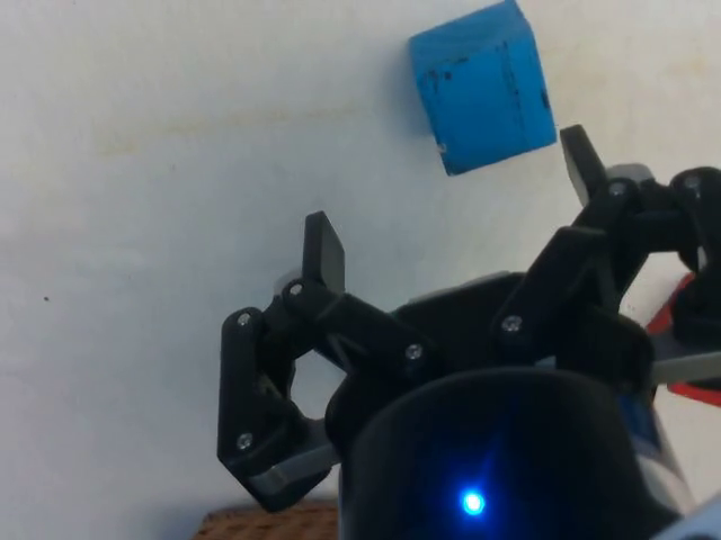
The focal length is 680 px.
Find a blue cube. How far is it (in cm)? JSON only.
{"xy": [481, 86], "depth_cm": 27.8}
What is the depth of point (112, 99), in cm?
33.9
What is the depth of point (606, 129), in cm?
34.2
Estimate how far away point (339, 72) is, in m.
0.328
